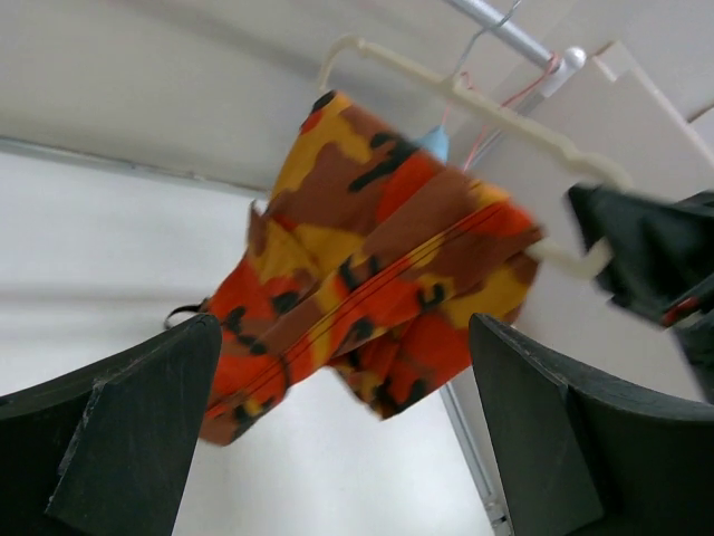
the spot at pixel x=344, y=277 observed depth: 32.4cm.
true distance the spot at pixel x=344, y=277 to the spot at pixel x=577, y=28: 72.5cm.
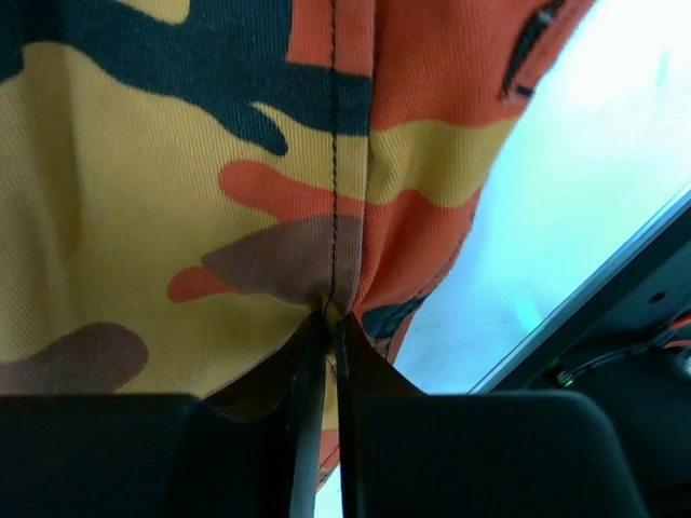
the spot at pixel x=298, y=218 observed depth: 11.5cm.
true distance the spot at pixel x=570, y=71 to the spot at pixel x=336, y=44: 6.6cm.
